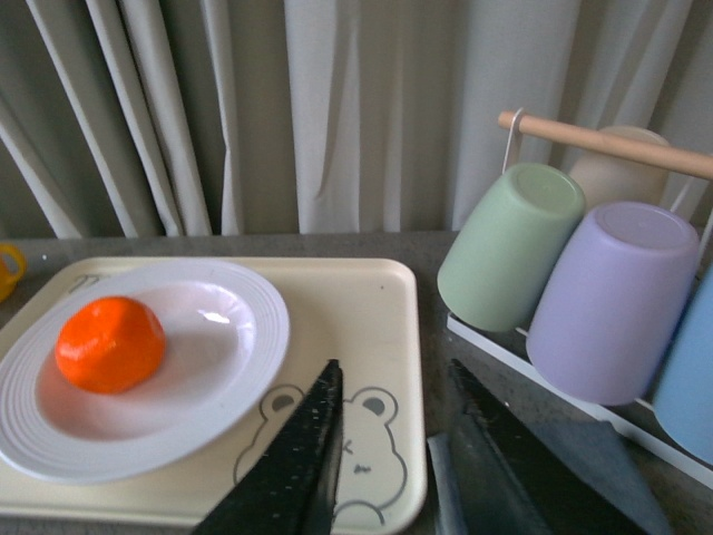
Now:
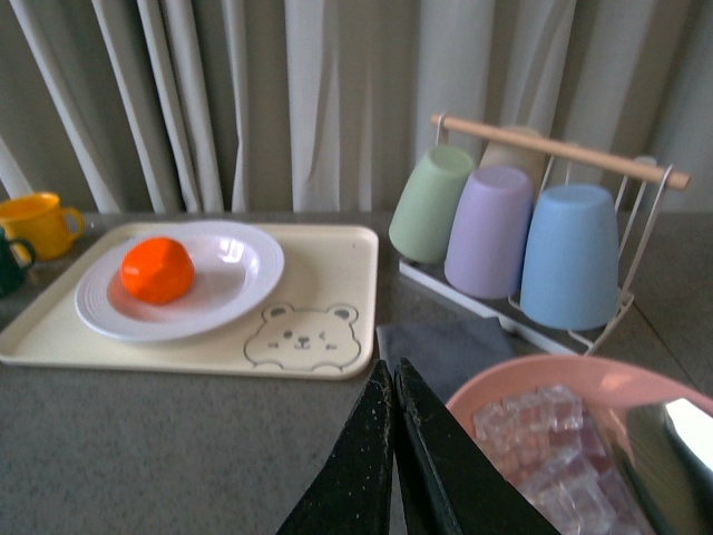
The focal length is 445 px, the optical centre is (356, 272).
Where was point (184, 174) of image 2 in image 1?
[157, 191]
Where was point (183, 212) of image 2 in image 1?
[160, 236]
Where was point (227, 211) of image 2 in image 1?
[216, 234]
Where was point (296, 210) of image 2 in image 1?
[304, 231]
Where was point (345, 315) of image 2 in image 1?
[379, 408]
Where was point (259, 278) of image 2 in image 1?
[254, 352]
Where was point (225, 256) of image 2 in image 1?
[209, 313]
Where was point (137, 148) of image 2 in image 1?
[94, 160]
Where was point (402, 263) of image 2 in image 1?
[453, 318]
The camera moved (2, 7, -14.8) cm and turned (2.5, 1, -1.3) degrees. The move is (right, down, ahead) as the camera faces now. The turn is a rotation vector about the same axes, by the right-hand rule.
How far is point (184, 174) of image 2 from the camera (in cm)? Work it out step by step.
In image 1: (157, 191)
Lens distortion: small
Corrected for the turn = (157, 191) rotated by (-2.5, -1, 1.3) degrees = (151, 206)
Disparity in x = 151 − 184 = -33 px
Pixels from centre = 151 − 356 = -205 px
Depth = (focal length × move right − pixels from centre × move ahead) / disparity = (445 × 2 − (-205) × (-14.8)) / (-33) = (890 − 3034) / (-33) = -2144 / (-33) = 65.0 cm
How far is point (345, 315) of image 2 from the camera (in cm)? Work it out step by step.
In image 1: (379, 408)
Lens distortion: small
Corrected for the turn = (379, 408) rotated by (-2.5, -1, 1.3) degrees = (368, 430)
Disparity in y = 430 − 315 = 115 px
Pixels from centre = 430 − 272 = 158 px
Depth = (focal length × move down − pixels from centre × move ahead) / disparity = (445 × 7 − 158 × (-14.8)) / 115 = (3115 − (-2338.4)) / 115 = 5453.4 / 115 = 47.4 cm
